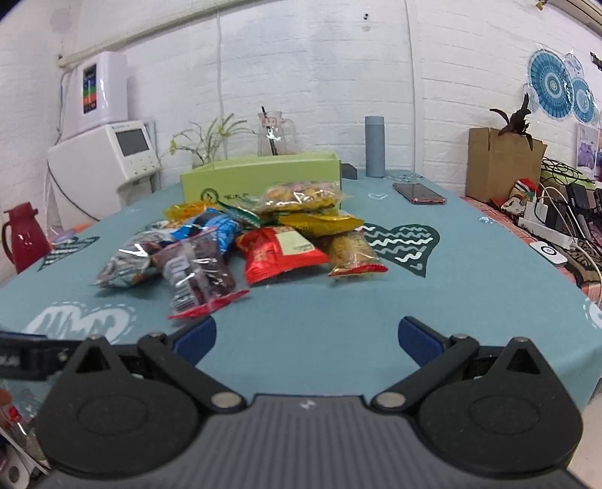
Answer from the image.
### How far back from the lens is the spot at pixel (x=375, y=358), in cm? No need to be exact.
18 cm

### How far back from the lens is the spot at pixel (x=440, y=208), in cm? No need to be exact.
47 cm

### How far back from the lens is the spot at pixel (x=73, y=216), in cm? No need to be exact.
80 cm

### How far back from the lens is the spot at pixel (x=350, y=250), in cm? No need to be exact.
29 cm

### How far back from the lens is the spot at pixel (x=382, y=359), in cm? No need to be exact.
18 cm

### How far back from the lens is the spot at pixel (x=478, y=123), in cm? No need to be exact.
80 cm

